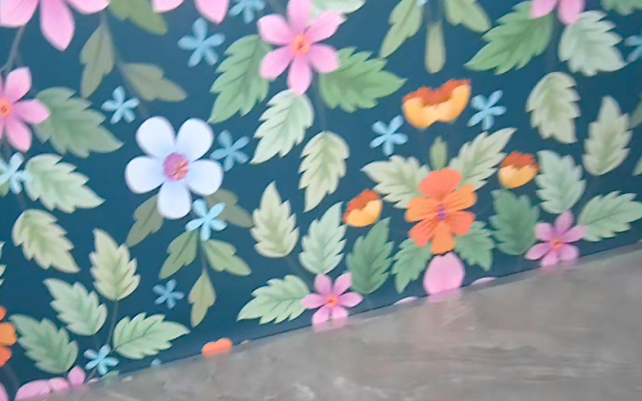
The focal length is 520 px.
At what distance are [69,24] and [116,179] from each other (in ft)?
0.43

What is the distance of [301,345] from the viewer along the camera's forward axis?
1.680 ft

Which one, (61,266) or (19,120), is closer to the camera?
(19,120)

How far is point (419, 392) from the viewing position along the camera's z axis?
0.44 meters

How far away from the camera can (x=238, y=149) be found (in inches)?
19.84

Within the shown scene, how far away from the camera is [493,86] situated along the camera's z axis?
54.2cm

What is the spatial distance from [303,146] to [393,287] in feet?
0.59

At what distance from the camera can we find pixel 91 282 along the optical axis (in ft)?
1.66

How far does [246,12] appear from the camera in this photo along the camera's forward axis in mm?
474

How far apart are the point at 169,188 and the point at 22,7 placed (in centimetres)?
18.8

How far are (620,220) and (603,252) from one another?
0.04 meters

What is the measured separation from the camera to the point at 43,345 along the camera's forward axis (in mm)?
511

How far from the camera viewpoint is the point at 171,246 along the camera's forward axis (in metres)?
0.51

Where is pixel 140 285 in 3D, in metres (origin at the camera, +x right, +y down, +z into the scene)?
(-0.191, 0.084, 0.517)

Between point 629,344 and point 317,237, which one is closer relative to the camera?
point 629,344

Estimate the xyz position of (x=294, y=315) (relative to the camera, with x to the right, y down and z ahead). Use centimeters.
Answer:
(-3.3, 12.0, 56.3)

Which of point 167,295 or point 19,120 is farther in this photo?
point 167,295

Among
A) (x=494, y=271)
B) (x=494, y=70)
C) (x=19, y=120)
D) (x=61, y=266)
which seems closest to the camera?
(x=19, y=120)

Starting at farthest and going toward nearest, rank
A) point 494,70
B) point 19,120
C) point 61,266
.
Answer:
point 494,70 → point 61,266 → point 19,120

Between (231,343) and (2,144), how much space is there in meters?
0.29

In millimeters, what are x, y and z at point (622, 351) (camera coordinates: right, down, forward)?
(243, 120, 459)

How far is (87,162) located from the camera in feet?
1.56

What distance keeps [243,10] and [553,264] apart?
1.316 ft
